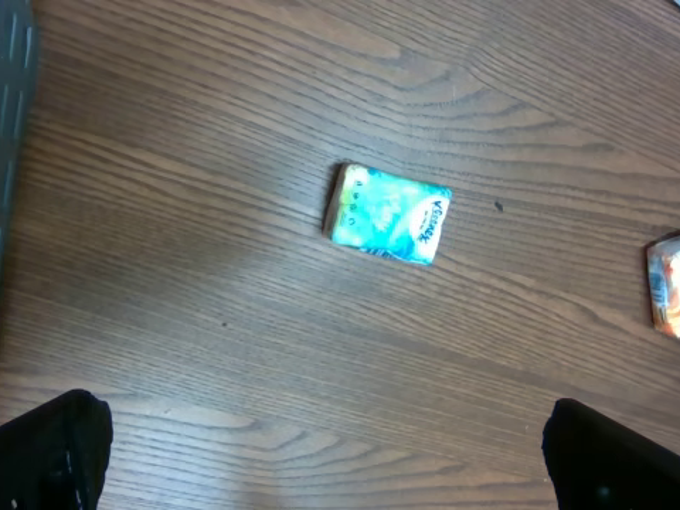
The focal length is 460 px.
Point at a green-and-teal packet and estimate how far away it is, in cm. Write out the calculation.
Position in the image: (386, 210)
Edge pixels: (332, 200), (441, 229)
Size in the image = √((441 − 332)² + (229 − 200)²) = 113 px
True size ≈ 7.6 cm
Depth = focal length × true size ÷ size in the image = 460 × 7.6 ÷ 113 = 30.9 cm
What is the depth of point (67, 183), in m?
0.29
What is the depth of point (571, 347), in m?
0.38
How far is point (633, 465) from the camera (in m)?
0.07
